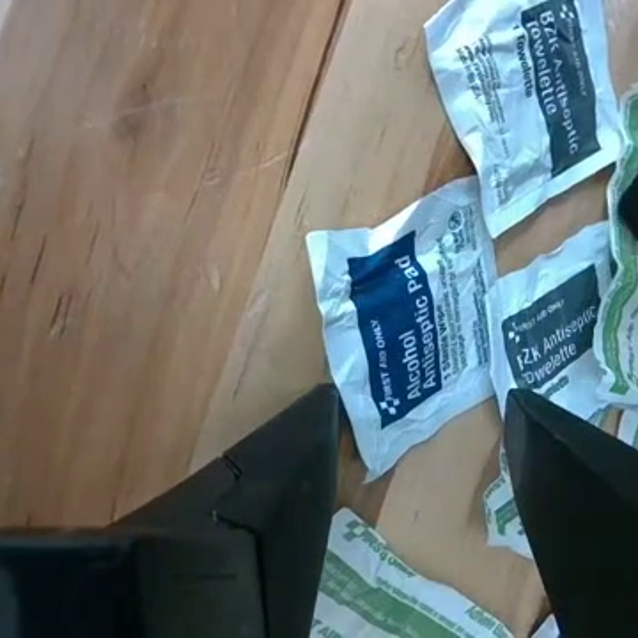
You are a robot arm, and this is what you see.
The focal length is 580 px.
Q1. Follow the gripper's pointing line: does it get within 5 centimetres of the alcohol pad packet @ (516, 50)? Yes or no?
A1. No.

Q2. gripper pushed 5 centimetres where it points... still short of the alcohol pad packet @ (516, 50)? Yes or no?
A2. No.

